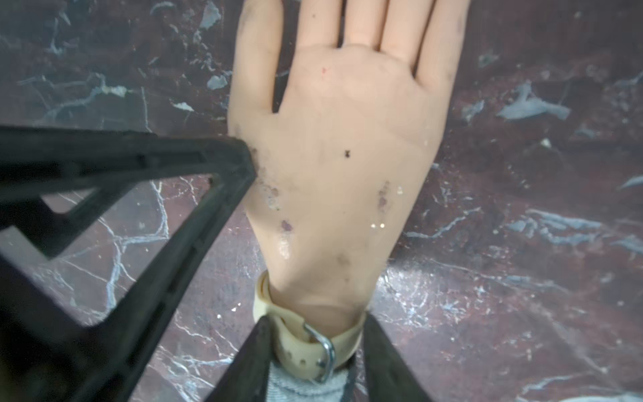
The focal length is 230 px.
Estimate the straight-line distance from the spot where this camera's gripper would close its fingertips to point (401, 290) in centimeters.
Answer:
6.0

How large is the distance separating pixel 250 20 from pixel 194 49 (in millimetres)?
62

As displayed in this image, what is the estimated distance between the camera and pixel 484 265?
0.385 ft

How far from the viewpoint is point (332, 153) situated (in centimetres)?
8.6

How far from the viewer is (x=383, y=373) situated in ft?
0.224

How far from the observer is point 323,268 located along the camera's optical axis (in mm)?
91

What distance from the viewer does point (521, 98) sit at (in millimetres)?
100

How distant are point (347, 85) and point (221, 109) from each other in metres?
0.084

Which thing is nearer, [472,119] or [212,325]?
[472,119]

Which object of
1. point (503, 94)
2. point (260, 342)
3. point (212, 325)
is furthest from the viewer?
point (212, 325)

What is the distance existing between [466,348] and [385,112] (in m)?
0.132

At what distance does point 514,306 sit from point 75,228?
23.8 cm

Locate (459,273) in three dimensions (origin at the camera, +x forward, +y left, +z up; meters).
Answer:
(0.121, -0.077, -0.038)

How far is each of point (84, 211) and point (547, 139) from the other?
0.236 m

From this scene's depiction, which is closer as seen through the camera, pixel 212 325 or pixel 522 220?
pixel 522 220

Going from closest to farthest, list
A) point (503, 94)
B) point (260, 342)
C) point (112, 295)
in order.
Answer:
point (260, 342) → point (503, 94) → point (112, 295)

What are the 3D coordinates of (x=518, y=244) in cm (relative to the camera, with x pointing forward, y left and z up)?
(11.2, -10.0, -2.2)

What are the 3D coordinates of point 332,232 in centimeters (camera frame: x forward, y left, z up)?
(8.9, -0.6, -1.3)

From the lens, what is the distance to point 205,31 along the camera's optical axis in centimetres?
12.8

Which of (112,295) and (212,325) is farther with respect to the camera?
(112,295)

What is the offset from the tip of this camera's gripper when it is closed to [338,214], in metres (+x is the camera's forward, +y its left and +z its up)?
(-0.008, -0.008, 0.045)

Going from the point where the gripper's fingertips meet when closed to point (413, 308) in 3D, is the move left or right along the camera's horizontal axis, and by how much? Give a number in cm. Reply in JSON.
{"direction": "right", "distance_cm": 5.6}

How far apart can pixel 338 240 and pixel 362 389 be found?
0.399 feet

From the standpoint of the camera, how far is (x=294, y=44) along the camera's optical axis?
118mm

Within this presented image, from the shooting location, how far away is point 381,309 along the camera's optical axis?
136 mm

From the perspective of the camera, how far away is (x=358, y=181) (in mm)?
87

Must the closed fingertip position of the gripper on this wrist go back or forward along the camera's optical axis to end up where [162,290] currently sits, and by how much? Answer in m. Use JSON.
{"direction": "back", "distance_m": 0.035}
